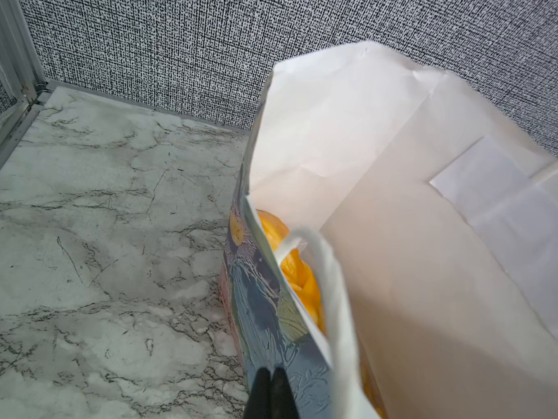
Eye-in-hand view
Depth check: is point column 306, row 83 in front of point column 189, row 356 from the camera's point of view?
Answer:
Yes.
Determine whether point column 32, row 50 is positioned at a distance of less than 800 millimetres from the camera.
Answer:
Yes.
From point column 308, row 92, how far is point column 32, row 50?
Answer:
Roughly 483 millimetres.
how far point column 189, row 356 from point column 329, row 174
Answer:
Roughly 219 millimetres in a straight line.
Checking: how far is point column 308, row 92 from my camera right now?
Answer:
Point column 308, row 92 sits about 138 millimetres away.
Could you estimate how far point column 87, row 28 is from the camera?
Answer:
It's roughly 387 millimetres from the lens.
